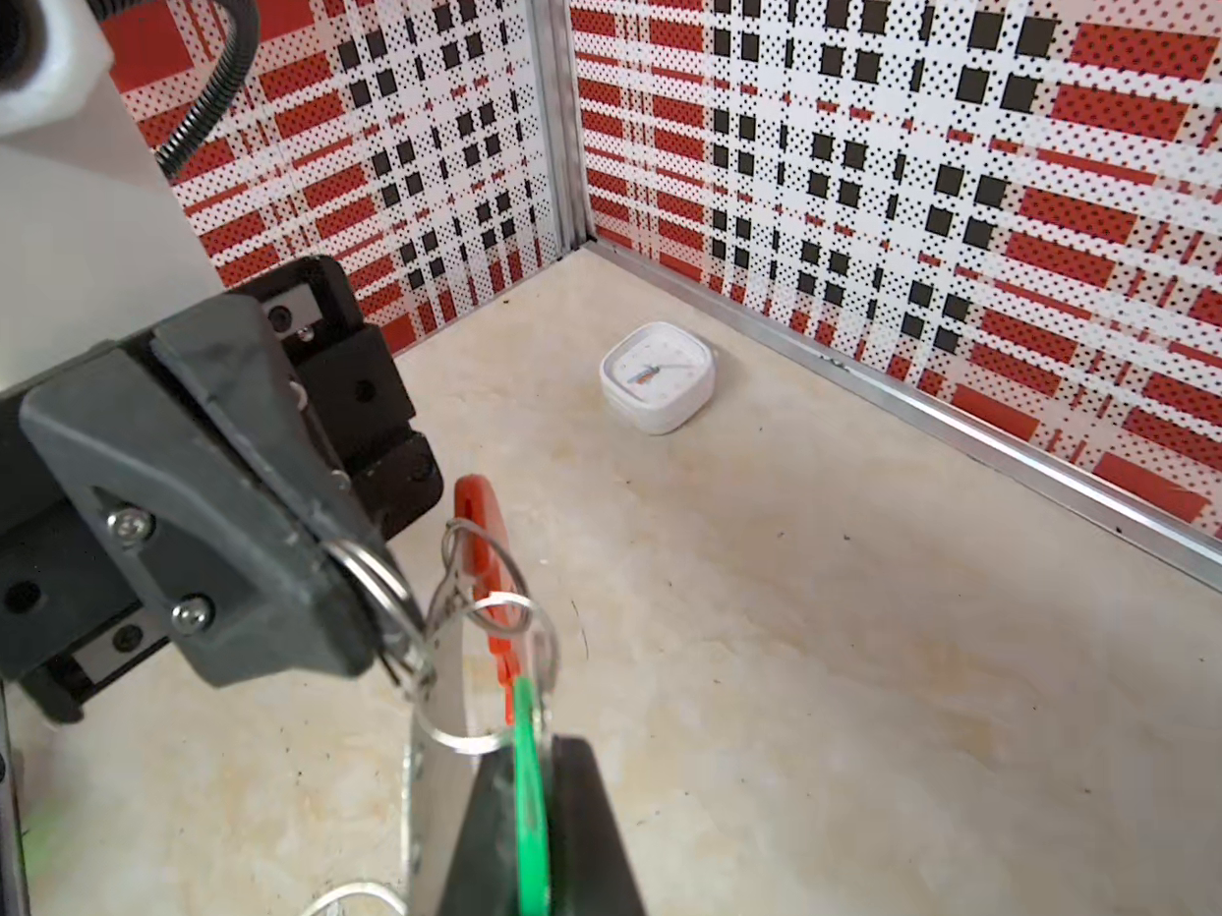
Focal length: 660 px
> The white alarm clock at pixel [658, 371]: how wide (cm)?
Just about 10.0 centimetres.
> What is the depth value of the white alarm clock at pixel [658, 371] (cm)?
Roughly 61.1 centimetres.
